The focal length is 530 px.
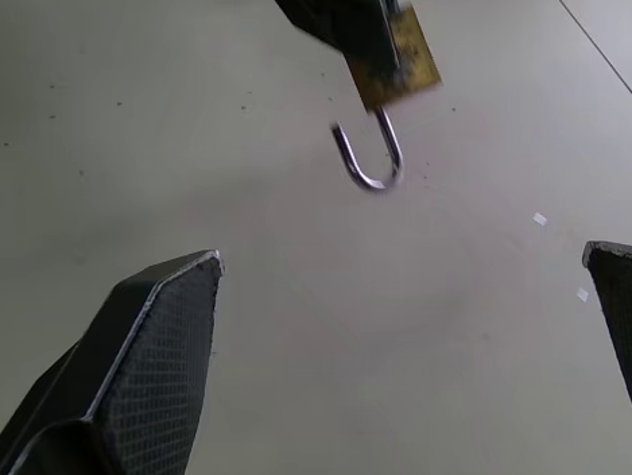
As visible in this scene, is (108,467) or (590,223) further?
(590,223)

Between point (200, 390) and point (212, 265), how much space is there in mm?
23

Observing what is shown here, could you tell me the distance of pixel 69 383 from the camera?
6.4 centimetres

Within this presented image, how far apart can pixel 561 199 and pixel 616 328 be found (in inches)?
6.04

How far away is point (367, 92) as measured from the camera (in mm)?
159

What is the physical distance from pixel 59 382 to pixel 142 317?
13mm

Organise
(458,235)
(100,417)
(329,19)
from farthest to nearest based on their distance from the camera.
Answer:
(458,235)
(329,19)
(100,417)

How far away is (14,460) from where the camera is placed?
0.186 feet

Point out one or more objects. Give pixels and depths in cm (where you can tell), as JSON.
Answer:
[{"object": "brass padlock", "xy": [406, 54], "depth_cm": 15.4}, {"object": "shackle", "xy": [375, 162]}]

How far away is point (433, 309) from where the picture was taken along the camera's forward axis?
0.624ft

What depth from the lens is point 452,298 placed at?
0.194 metres

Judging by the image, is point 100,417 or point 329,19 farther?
point 329,19

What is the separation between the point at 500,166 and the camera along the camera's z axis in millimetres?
229

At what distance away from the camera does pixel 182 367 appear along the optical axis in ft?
0.265

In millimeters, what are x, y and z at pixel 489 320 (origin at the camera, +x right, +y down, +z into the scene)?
(64, 31, 191)

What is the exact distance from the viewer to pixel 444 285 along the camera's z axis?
0.196 metres

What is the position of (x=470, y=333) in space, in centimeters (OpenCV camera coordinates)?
(5.6, 3.5, 18.8)

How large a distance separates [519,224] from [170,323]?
175 millimetres
